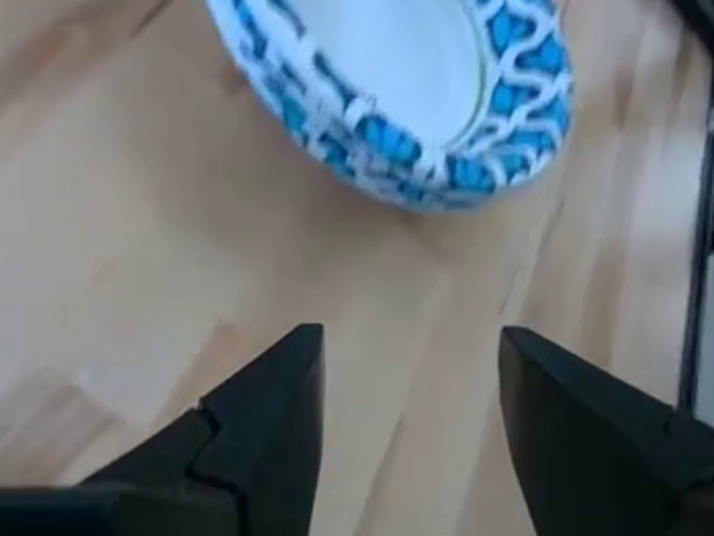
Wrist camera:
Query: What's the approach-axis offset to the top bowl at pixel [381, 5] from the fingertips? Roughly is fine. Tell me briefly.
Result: Roughly 238 mm ahead of the tips.
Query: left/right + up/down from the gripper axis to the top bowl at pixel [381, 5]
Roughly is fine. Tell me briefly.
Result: The gripper should go 2 mm right and 52 mm up.
